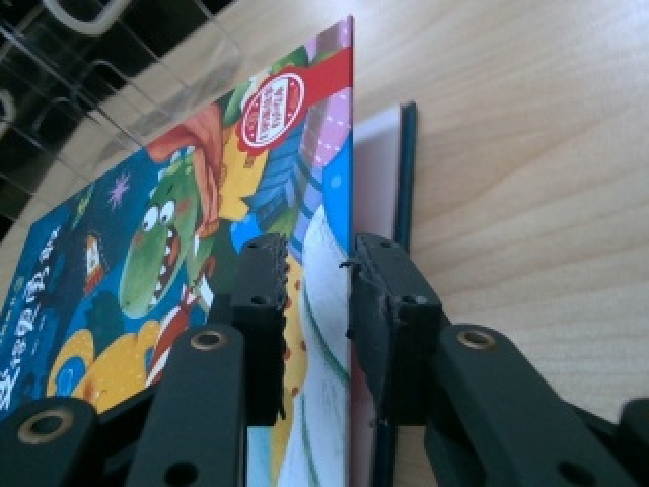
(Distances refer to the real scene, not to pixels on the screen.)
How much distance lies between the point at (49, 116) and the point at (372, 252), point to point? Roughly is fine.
38 cm
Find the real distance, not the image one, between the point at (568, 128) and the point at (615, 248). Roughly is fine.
4 cm
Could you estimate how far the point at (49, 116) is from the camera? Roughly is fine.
36 cm
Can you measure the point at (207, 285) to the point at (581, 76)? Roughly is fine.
14 cm
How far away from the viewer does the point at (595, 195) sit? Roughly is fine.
12 cm
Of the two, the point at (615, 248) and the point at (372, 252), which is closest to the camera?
The point at (372, 252)
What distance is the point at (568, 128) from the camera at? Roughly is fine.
14 cm
